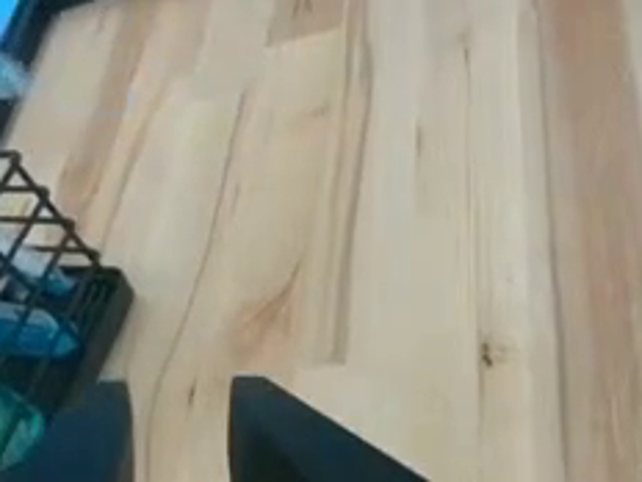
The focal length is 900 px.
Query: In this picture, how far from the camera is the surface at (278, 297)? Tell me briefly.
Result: Approximately 39.6 cm.
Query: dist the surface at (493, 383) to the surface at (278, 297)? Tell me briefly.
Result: They're about 10.1 cm apart.
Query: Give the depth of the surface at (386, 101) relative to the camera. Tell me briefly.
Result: It's roughly 45.2 cm from the lens.
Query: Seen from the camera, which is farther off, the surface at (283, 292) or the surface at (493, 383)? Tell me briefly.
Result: That would be the surface at (283, 292).
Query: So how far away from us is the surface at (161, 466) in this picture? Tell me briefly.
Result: Depth: 35.8 cm.
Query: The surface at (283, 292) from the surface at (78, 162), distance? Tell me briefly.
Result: It comes to 18.5 cm.
